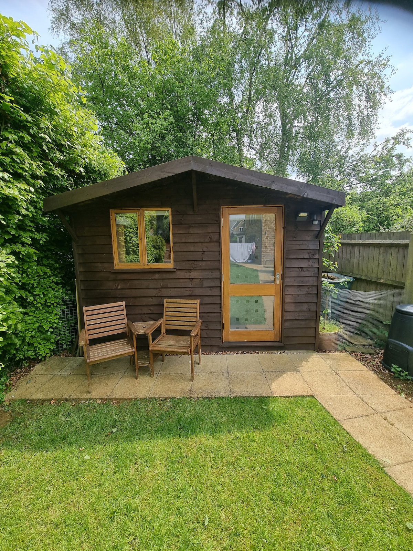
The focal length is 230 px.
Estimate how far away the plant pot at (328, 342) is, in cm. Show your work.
Opposite edges: (318, 341), (338, 341)
Actual size ~ 29.6 cm
Size in pixels = 338 - 318 = 20 px
Depth = focal length * actual size / size in pixels = 230 * 29.6 / 20 = 340.4 cm
